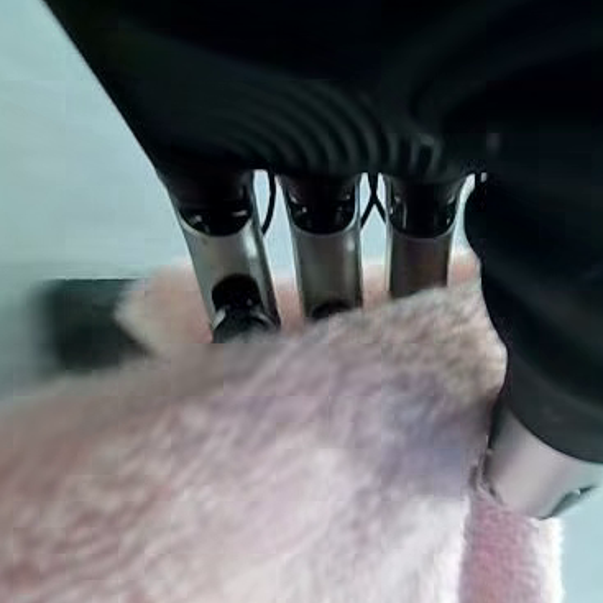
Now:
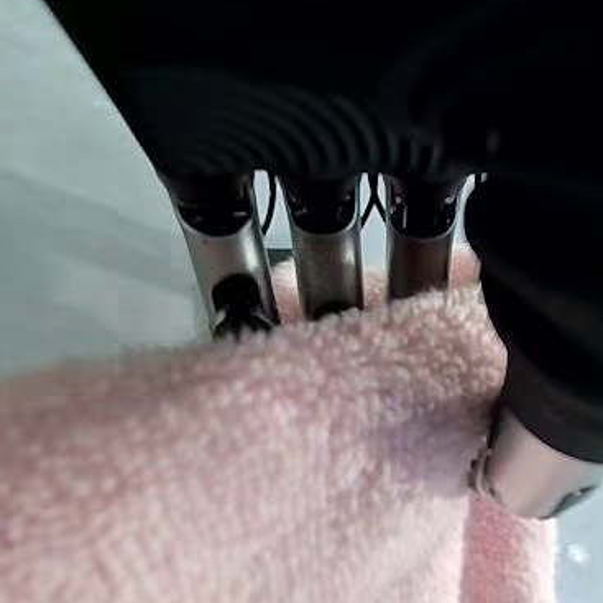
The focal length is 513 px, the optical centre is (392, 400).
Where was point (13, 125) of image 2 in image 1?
out of view
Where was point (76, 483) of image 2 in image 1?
moved
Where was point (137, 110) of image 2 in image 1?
on the gripper
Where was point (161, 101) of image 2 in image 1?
on the gripper
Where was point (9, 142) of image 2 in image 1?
out of view
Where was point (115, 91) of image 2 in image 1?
on the gripper
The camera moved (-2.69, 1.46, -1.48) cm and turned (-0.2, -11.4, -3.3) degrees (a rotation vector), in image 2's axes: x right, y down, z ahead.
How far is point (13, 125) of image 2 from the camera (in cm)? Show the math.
Match in image 1: out of view, so can't triangulate
Depth by eye ~ 21.6 cm
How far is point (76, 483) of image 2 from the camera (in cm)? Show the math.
Match in image 1: it moved, so can't triangulate
Depth by eye ~ 9.6 cm
